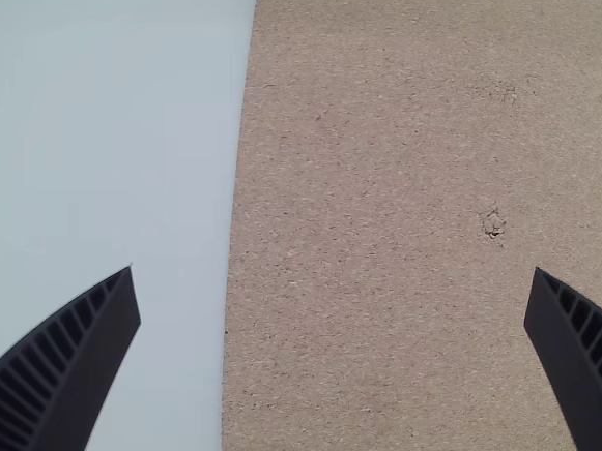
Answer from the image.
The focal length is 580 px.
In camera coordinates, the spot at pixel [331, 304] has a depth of 24.9 cm.
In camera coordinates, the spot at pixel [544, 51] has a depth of 27.5 cm.
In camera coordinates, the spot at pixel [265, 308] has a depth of 24.8 cm.
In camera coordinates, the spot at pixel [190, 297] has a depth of 25.1 cm.
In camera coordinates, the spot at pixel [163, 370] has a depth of 24.4 cm.
